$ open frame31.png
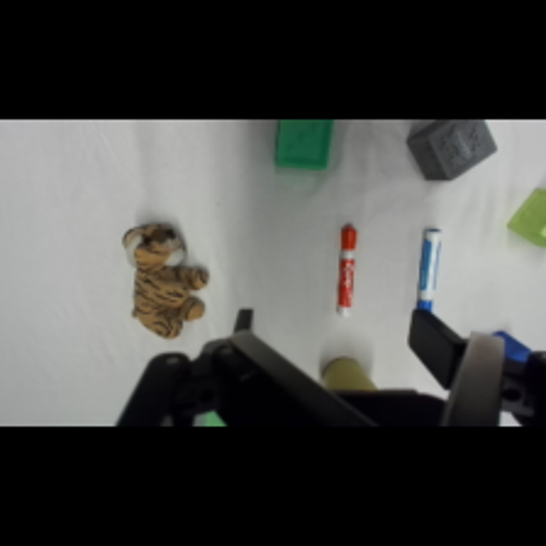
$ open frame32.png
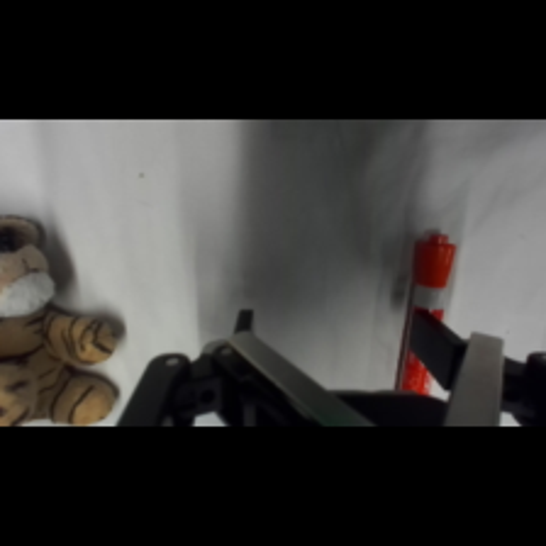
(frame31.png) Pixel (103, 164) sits 36 cm from the camera.
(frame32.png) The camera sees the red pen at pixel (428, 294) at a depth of 18 cm.
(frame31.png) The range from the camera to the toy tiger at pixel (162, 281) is 35 cm.
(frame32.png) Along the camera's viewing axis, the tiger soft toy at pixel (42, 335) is 17 cm out.
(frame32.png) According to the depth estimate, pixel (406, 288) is 18 cm from the camera.
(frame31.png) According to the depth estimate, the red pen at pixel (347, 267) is 40 cm from the camera.
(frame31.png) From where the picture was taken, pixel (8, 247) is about 39 cm away.
